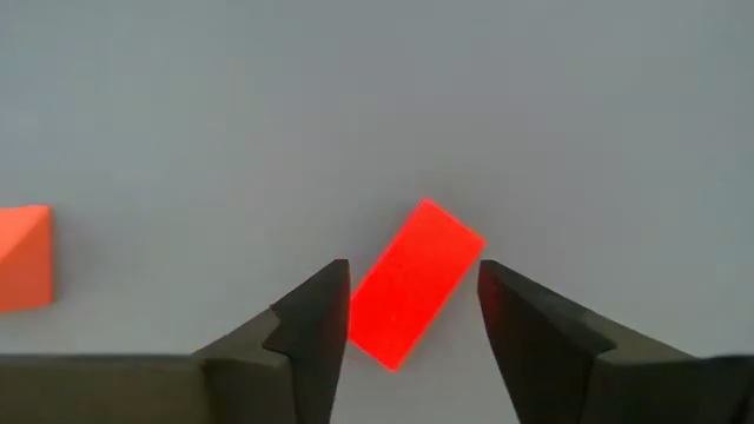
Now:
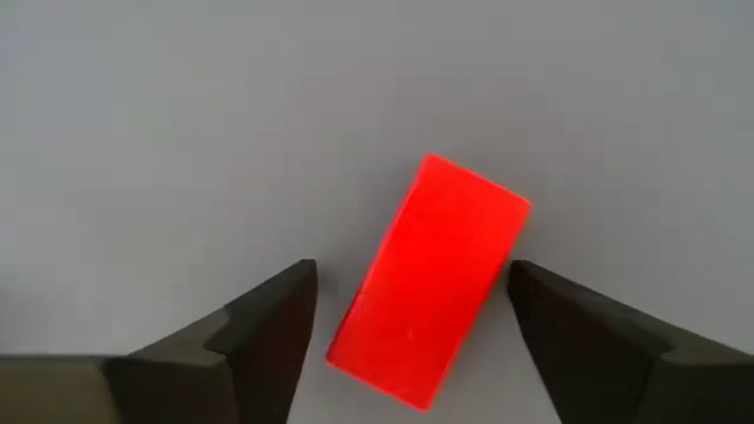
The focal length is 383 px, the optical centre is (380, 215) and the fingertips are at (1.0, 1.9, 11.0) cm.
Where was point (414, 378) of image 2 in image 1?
[390, 347]
